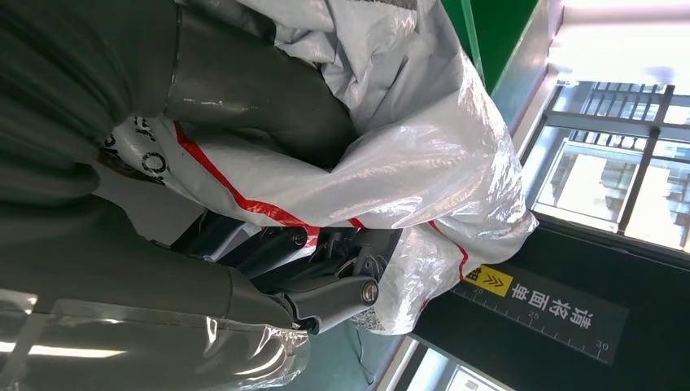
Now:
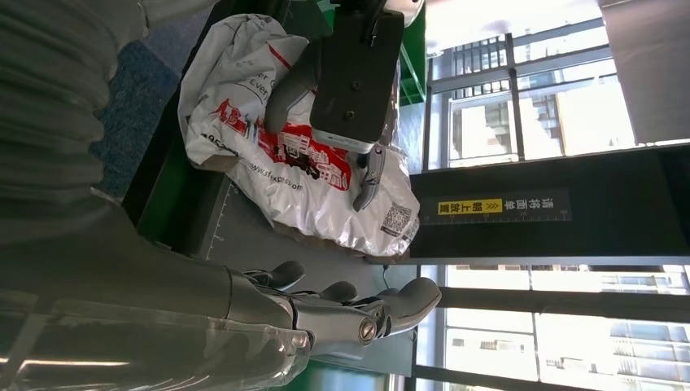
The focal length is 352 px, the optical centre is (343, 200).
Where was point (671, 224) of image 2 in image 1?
out of view
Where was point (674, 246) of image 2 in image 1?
out of view
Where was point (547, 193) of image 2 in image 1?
[590, 303]
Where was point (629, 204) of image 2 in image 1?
out of view
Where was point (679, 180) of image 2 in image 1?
out of view
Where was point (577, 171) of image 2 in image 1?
[661, 290]
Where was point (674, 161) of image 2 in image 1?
out of view
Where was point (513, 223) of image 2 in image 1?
[512, 323]
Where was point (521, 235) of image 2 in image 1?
[515, 346]
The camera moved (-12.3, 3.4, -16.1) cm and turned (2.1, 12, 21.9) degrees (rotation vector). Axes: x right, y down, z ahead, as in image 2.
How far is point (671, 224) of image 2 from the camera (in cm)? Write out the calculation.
In image 1: out of view, so can't triangulate
Estimated depth ≈ 40.2 cm
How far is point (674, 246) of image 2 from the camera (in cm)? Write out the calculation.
In image 1: out of view, so can't triangulate
Estimated depth ≈ 39.2 cm
